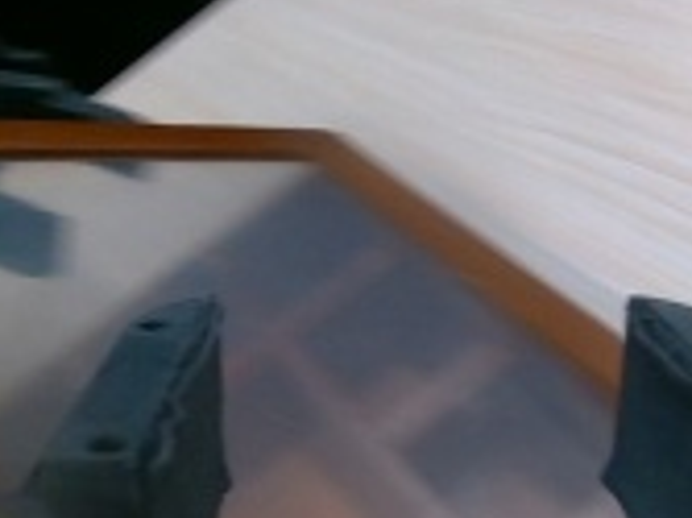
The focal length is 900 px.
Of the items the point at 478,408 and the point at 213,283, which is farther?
the point at 213,283

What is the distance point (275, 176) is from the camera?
0.350 meters

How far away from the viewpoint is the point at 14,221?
10.60 inches

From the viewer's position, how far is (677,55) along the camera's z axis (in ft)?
1.352

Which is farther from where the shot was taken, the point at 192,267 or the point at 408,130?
the point at 408,130

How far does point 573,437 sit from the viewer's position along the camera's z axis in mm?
244

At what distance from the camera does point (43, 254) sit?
26.2 cm

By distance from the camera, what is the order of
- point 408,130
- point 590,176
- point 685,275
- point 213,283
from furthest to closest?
1. point 408,130
2. point 590,176
3. point 685,275
4. point 213,283

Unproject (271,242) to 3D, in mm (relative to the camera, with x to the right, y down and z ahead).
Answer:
(-26, -5, 314)

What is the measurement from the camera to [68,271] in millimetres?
261

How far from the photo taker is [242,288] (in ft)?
0.950

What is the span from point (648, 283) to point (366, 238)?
0.106 meters

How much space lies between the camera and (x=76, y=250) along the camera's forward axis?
10.64 inches

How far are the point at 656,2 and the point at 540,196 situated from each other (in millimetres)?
133

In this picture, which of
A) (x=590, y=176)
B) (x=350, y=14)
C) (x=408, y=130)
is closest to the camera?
(x=590, y=176)

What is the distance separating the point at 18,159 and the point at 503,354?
170 millimetres

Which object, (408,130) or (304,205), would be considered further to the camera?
(408,130)

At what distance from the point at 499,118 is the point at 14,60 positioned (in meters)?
0.215

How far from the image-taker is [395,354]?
272mm

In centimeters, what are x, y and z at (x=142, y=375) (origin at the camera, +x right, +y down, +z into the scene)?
(-1.9, 1.1, 8.4)

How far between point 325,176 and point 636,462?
26.9 centimetres

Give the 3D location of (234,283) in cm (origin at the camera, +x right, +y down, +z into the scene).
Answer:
(-3.6, 0.8, 29.1)

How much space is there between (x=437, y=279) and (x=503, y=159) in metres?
0.124
